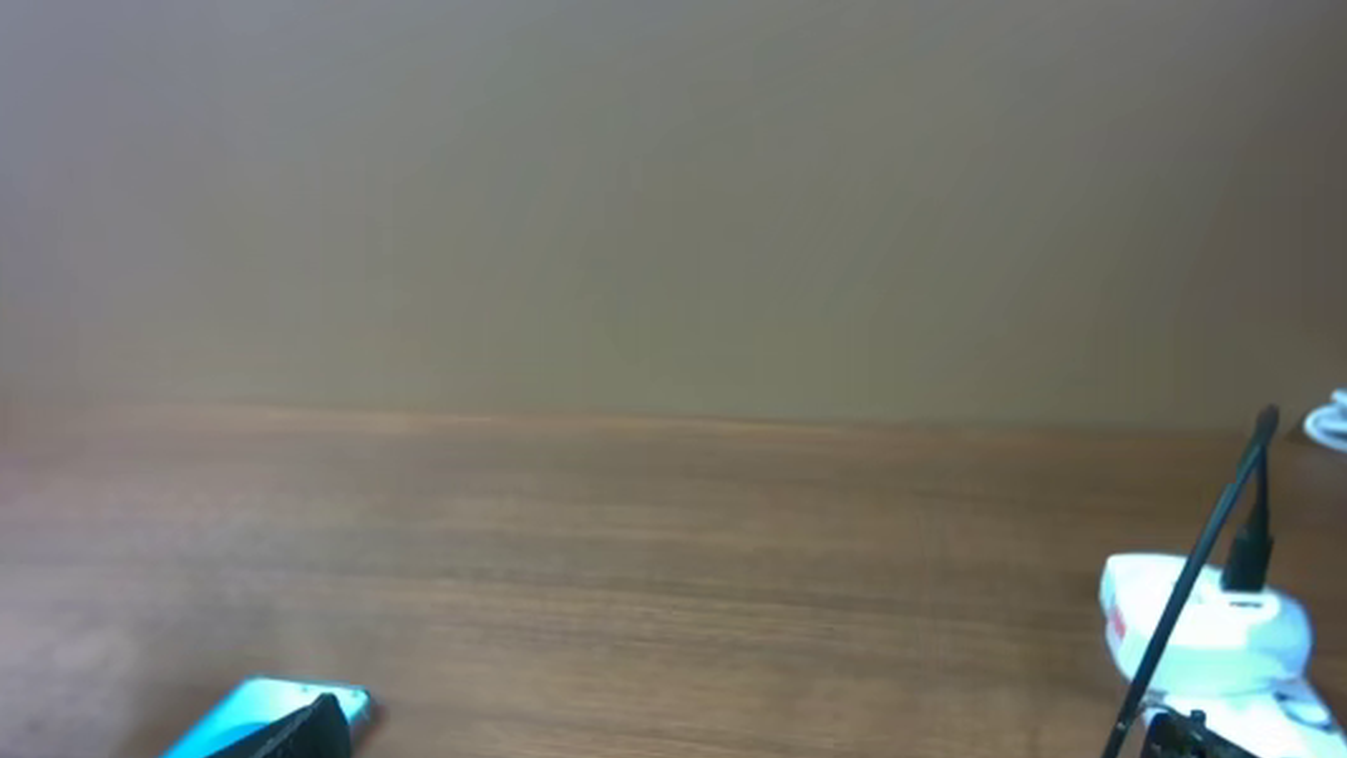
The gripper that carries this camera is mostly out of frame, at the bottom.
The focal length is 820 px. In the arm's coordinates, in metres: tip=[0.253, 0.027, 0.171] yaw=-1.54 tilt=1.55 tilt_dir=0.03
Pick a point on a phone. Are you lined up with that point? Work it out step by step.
Phone: at (268, 696)
Spot straight below the gripper: below the picture
Offset right in the picture ≈ -0.220 m
Offset up in the picture ≈ 0.208 m
Picture right, in the arm's axes = (cos(yaw), sin(yaw)) = (cos(-1.54), sin(-1.54)) = (0.031, -1.000)
Picture up, in the arm's axes = (-sin(yaw), cos(yaw)) = (1.000, 0.031)
Move = offset right * picture right + offset up * picture up = -0.220 * (0.031, -1.000) + 0.208 * (1.000, 0.031) = (0.201, 0.226) m
Goal = tip + move = (0.253, 0.027) + (0.201, 0.226) = (0.454, 0.253) m
Length of the move = sqrt(0.201^2 + 0.226^2) = 0.302 m
Lined up (within 0.02 m)? 0.302 >= 0.02, so no
